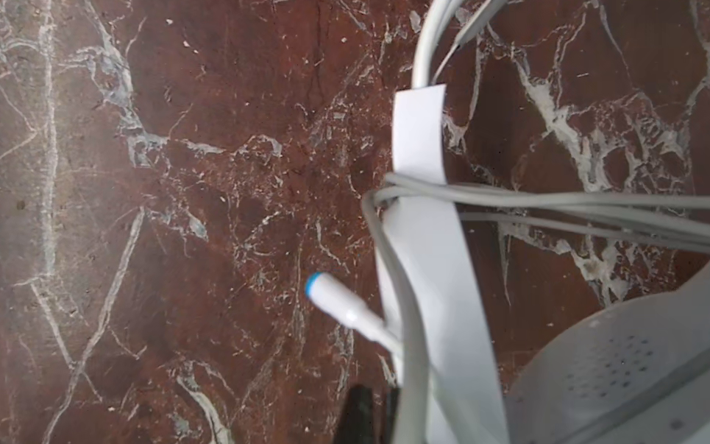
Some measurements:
| pixel (513, 166) farther than pixel (701, 350) by | 5.7 inches |
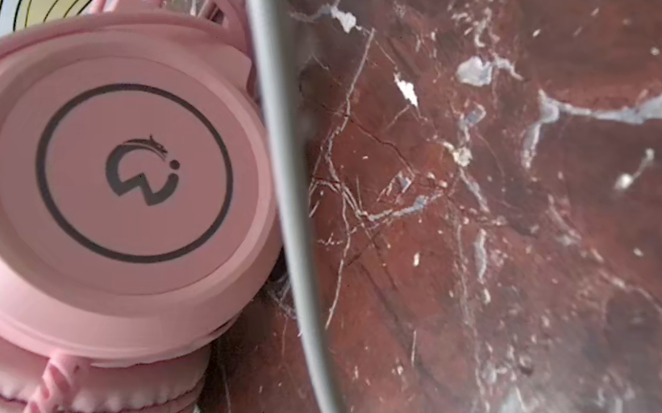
| pixel (208, 303) farther than pixel (549, 130) by | 2.5 inches |
